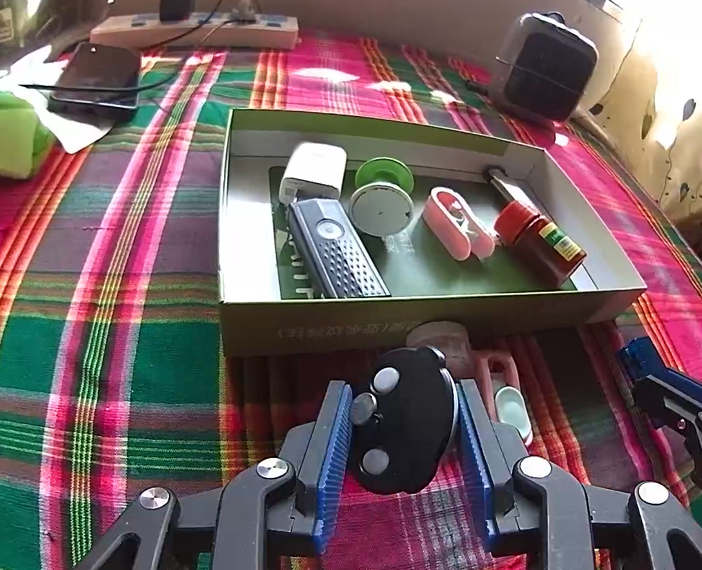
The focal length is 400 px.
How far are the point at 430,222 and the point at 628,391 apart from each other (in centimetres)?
16.1

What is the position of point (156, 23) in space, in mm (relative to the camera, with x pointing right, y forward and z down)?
(-238, 351, -302)

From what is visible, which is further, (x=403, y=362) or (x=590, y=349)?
(x=590, y=349)

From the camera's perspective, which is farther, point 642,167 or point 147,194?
point 642,167

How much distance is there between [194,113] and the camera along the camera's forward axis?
0.27 metres

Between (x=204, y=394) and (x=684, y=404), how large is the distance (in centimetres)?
22.3

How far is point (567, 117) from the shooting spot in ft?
1.37

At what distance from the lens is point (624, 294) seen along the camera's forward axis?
19.6 centimetres

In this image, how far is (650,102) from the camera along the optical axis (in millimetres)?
503

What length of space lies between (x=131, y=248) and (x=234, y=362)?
86 mm

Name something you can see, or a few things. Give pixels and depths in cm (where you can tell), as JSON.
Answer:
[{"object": "pink-green plaid cloth", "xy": [46, 368]}, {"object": "shallow green-and-white cardboard box", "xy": [245, 265], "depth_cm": 18.7}]

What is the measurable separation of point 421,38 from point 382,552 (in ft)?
2.12

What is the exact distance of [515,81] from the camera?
39.7 cm

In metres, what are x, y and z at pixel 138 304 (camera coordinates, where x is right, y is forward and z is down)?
(-0.097, 0.162, 0.008)

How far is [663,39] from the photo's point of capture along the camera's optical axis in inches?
17.25

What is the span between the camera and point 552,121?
426 mm

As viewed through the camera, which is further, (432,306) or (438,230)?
(438,230)

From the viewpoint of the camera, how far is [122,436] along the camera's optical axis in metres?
0.12
